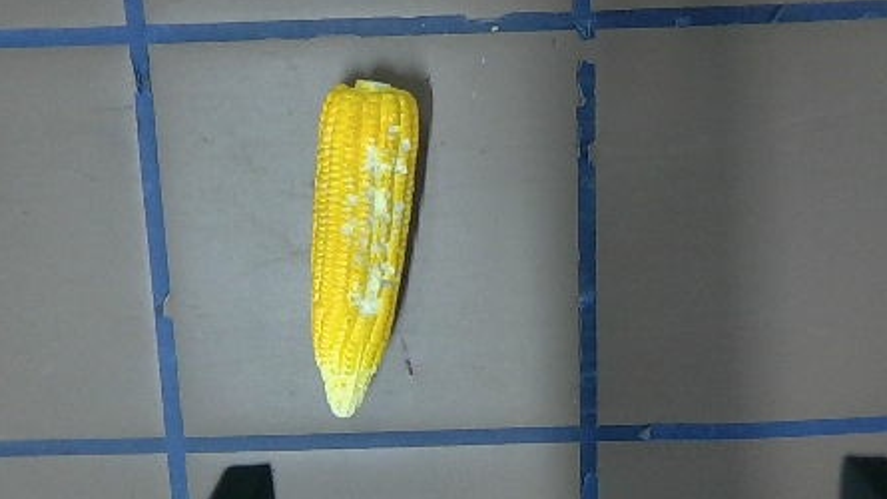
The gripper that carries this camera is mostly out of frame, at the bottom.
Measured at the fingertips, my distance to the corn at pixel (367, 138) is 12.5 in.
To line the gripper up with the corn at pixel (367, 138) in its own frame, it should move 2.8 in to the left and 1.1 in up.
